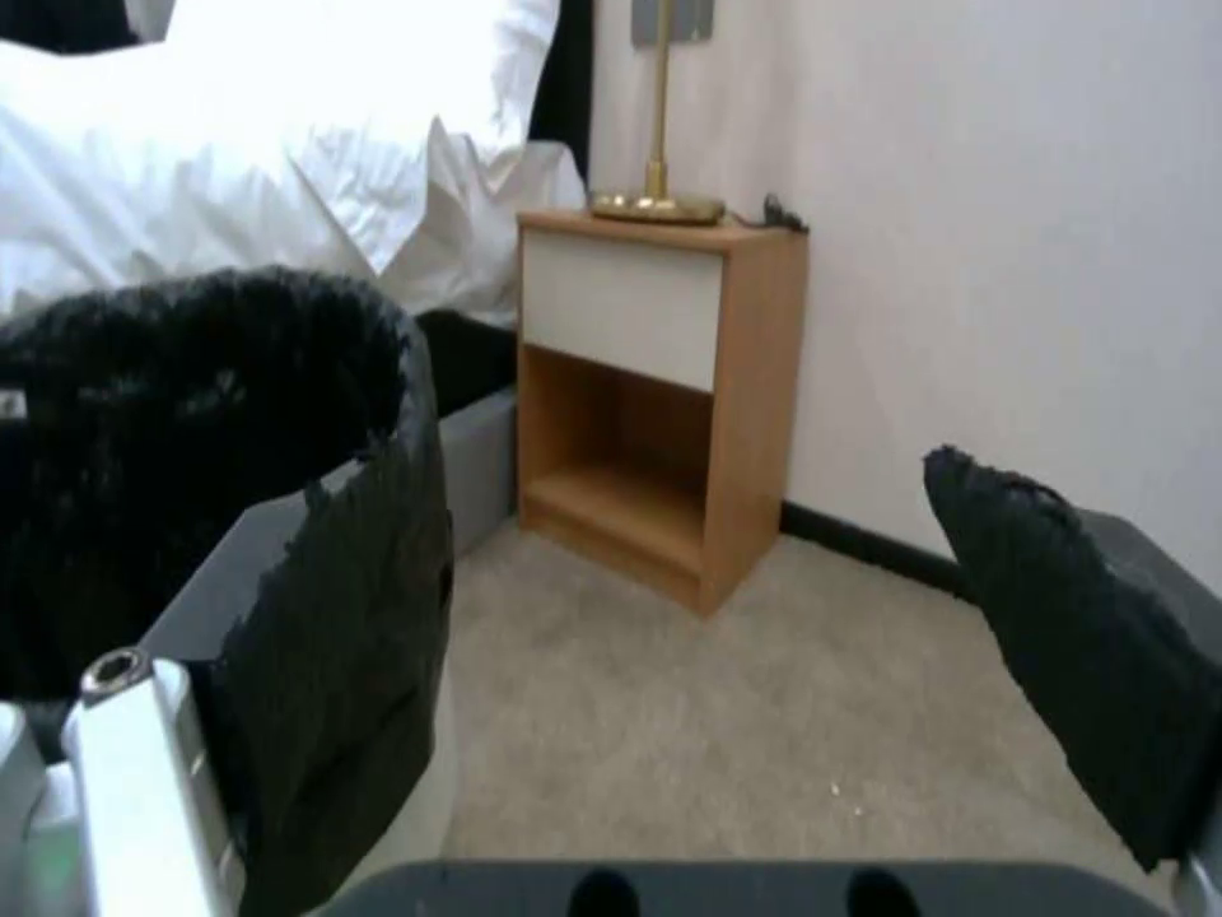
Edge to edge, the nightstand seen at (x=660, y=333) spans 49.1 cm.
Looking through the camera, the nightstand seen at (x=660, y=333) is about 92.0 cm away.
